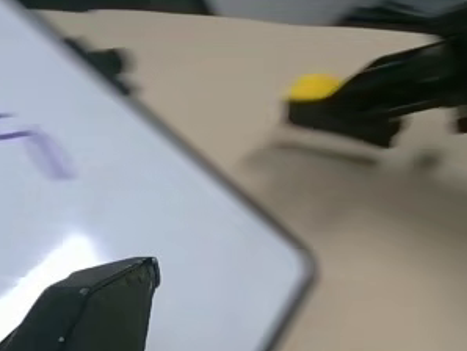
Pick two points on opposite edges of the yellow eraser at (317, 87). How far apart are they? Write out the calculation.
Actual size ≈ 2.6 cm
Edge pixels: (292, 87), (339, 87)
Size in the image = 339 - 292 = 47 px
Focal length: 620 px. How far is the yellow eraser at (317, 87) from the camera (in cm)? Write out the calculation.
Distance = focal length × actual size / size in the image = 620 × 2.6 / 47 = 34.3 cm
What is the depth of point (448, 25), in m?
0.276
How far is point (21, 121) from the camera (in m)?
0.215
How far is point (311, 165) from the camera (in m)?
0.361
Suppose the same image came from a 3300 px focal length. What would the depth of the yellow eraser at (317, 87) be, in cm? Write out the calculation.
Distance = focal length × actual size / size in the image = 3300 × 2.6 / 47 = 182.6 cm
